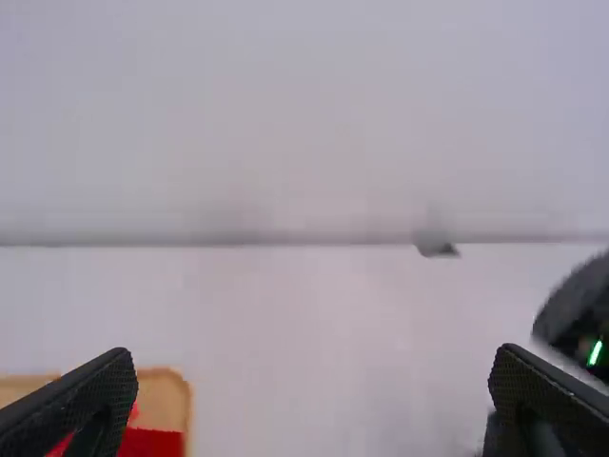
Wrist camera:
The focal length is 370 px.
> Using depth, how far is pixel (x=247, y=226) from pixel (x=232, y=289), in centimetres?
My estimate is 9.5 cm.
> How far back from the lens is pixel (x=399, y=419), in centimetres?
About 36.8 cm from the camera.
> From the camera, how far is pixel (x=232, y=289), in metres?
It's about 0.487 m away.
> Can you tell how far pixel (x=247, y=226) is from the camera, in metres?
Around 0.529 m.
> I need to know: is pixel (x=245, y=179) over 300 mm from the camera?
yes
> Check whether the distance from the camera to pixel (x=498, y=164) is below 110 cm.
yes
